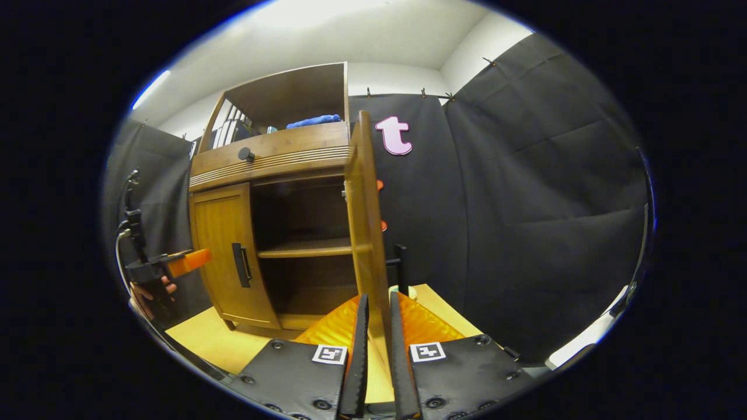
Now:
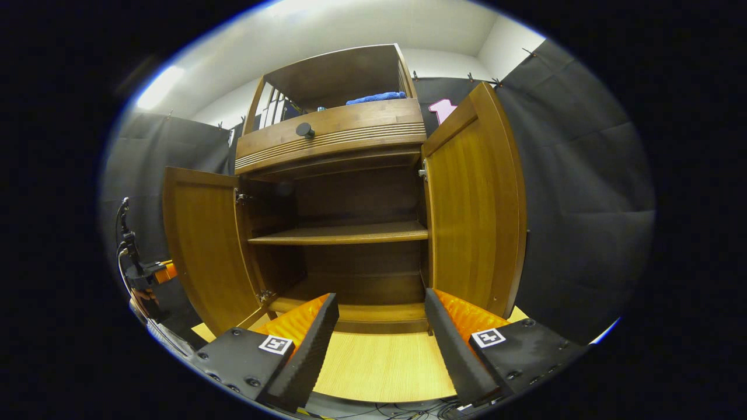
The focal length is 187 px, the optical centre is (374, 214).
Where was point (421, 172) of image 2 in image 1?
[343, 194]
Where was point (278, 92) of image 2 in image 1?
[235, 109]
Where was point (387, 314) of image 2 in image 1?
hidden
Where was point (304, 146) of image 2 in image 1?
[246, 169]
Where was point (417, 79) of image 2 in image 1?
[369, 96]
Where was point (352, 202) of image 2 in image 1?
[295, 218]
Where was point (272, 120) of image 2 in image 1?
[224, 140]
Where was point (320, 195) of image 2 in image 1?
[266, 212]
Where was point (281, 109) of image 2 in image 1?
[232, 130]
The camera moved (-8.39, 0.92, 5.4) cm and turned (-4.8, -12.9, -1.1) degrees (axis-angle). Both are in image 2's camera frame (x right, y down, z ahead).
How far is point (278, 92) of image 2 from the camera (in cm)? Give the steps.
In image 1: (235, 109)
Lens distortion: too large to triangulate
Depth: about 68.4 cm
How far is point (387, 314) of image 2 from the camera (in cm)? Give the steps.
In image 1: hidden, so can't triangulate
Depth: about 52.4 cm
